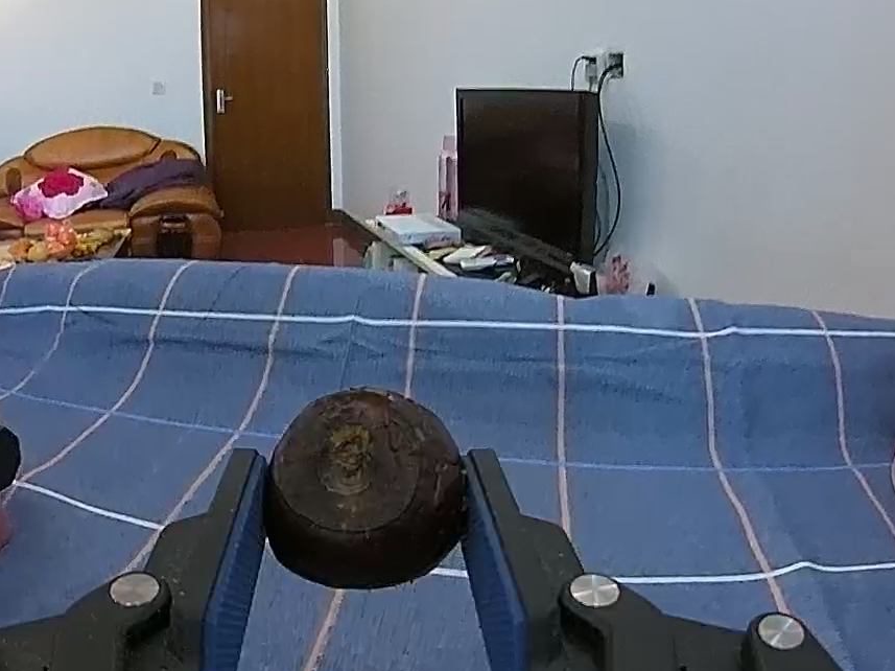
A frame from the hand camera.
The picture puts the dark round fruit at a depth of 11 cm.
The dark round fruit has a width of 4 cm.
